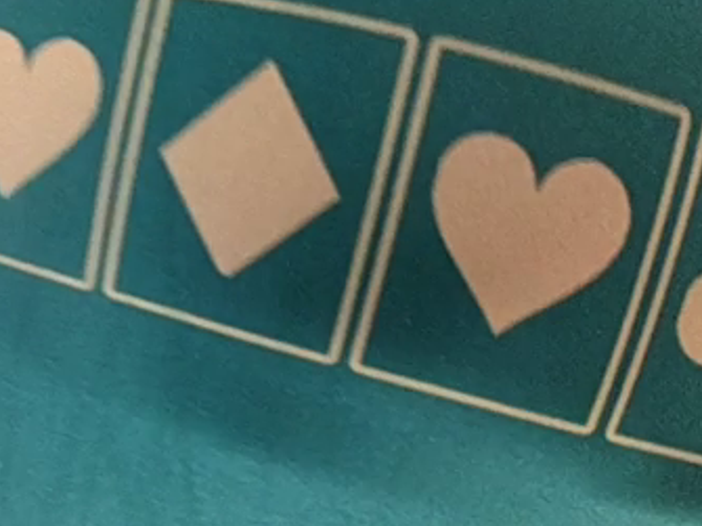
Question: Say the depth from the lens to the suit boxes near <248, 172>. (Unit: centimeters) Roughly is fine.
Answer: The camera is 11 centimeters from the suit boxes near <248, 172>.

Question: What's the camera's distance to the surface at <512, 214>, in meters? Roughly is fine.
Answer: Somewhere near 0.11 meters.

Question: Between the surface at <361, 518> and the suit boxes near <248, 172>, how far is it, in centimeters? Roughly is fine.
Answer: 6 centimeters

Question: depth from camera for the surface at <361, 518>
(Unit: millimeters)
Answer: 122 millimeters or so.

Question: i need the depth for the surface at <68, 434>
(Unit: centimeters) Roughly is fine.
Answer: It's roughly 13 centimeters from the lens.

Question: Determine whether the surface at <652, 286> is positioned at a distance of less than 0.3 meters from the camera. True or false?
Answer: True.

